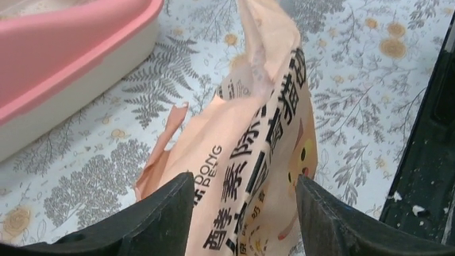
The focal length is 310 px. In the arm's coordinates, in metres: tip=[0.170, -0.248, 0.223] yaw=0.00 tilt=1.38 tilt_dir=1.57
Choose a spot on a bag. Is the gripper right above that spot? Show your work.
Bag: at (248, 147)
Spot straight below the gripper: (244, 194)
Offset right in the picture: about 0.002 m
Offset up in the picture: about 0.028 m
Picture right, in the arm's axes = (cos(yaw), sin(yaw)) = (cos(0.00), sin(0.00)) = (1.000, 0.000)
Picture up, in the arm's axes = (-sin(yaw), cos(yaw)) = (0.000, 1.000)
Move = offset right * picture right + offset up * picture up = 0.002 * (1.000, 0.000) + 0.028 * (0.000, 1.000) = (0.002, 0.028) m
Goal = tip + move = (0.170, -0.248) + (0.002, 0.028) = (0.172, -0.220) m
Length of the move = sqrt(0.002^2 + 0.028^2) = 0.028 m
Lined up (within 0.02 m)? 0.028 >= 0.02, so no
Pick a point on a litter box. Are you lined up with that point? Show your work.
Litter box: at (80, 10)
Spot straight below the gripper: (244, 194)
Offset right in the picture: about -0.173 m
Offset up in the picture: about 0.219 m
Picture right, in the arm's axes = (cos(yaw), sin(yaw)) = (cos(0.00), sin(0.00)) = (1.000, 0.000)
Picture up, in the arm's axes = (-sin(yaw), cos(yaw)) = (0.000, 1.000)
Move = offset right * picture right + offset up * picture up = -0.173 * (1.000, 0.000) + 0.219 * (0.000, 1.000) = (-0.173, 0.219) m
Goal = tip + move = (0.170, -0.248) + (-0.173, 0.219) = (-0.003, -0.029) m
Length of the move = sqrt((-0.173)^2 + 0.219^2) = 0.279 m
Lined up (within 0.02 m)? 0.279 >= 0.02, so no
